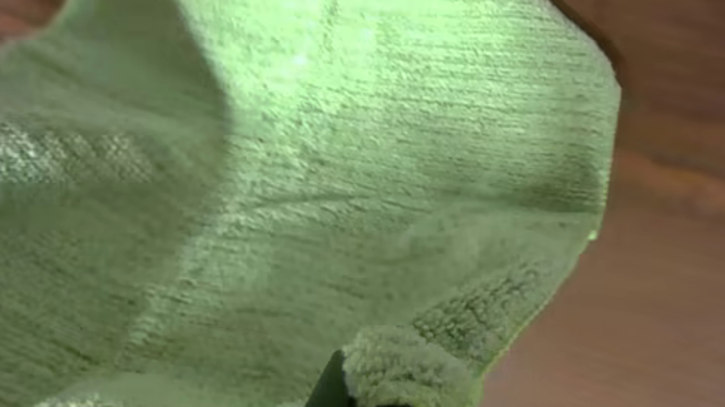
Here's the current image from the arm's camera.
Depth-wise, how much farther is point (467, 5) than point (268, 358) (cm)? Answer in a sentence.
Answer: From the camera, point (467, 5) is more distant than point (268, 358) by 6.2 centimeters.
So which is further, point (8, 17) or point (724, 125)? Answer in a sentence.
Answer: Between point (8, 17) and point (724, 125), the object deeper in the scene is point (8, 17).
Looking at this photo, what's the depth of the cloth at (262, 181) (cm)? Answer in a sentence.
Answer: The picture puts the cloth at (262, 181) at a depth of 23.8 centimeters.
